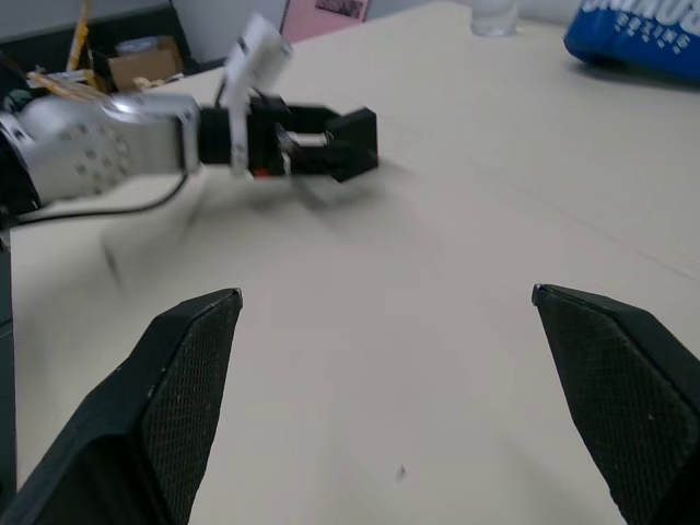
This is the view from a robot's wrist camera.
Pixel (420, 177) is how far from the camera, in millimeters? about 387 mm
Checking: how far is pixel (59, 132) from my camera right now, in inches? about 10.9 in
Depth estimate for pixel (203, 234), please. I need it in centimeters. about 36.1 cm
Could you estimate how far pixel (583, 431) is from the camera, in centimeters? about 8.2 cm
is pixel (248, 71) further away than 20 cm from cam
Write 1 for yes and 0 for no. 1
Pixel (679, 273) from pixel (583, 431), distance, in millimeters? about 254 mm
